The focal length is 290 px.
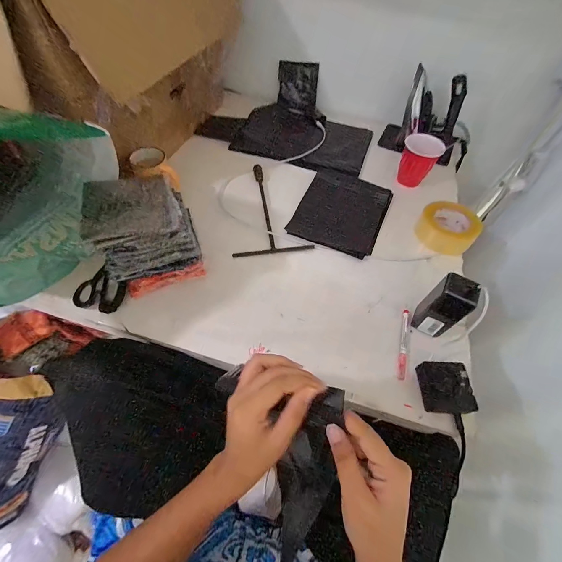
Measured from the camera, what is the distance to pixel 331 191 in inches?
28.99

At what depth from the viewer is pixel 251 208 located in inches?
29.24

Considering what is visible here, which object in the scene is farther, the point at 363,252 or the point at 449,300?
the point at 363,252

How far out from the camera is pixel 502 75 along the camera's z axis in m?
0.861

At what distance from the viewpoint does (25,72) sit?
1.506ft

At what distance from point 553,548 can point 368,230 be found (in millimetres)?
641

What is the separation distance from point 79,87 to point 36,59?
62 millimetres

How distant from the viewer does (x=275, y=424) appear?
249 mm

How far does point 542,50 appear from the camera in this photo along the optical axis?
0.767 meters

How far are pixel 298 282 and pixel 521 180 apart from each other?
726 millimetres

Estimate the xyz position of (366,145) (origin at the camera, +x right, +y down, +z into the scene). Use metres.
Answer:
(0.262, -0.417, 0.878)

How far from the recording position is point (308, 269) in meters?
0.593

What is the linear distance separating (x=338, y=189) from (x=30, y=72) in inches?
24.82

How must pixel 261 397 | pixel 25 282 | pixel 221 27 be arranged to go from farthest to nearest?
1. pixel 221 27
2. pixel 25 282
3. pixel 261 397

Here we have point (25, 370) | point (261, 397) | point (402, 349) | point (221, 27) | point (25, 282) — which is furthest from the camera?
point (221, 27)

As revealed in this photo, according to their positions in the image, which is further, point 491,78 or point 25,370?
point 491,78

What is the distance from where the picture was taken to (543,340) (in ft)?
1.987

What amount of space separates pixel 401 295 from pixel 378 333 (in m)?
0.109

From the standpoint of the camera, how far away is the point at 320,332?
541mm

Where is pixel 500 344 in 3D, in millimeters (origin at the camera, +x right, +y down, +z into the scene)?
(523, 151, 681)

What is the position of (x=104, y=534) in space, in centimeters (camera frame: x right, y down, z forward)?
(-23.4, 33.7, 37.9)

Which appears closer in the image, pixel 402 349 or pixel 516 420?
pixel 402 349

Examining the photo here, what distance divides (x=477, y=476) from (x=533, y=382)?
0.770ft
